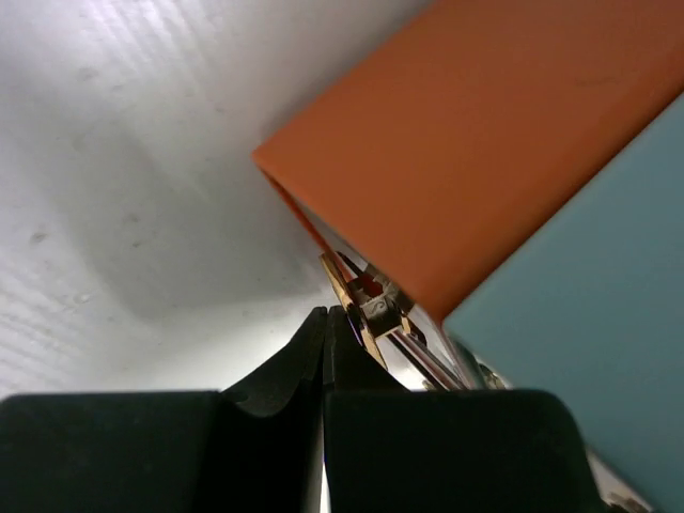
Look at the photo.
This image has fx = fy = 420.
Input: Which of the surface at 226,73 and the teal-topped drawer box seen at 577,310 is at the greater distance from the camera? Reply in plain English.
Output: Given the surface at 226,73 and the teal-topped drawer box seen at 577,310, the farther one from the lens is the surface at 226,73.
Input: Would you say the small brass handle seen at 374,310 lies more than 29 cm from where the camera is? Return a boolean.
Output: False
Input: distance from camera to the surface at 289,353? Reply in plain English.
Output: The depth of the surface at 289,353 is 9.9 cm.
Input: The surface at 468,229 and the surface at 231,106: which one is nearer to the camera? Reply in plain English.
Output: Depth-wise, of the surface at 468,229 and the surface at 231,106, the nearer is the surface at 468,229.
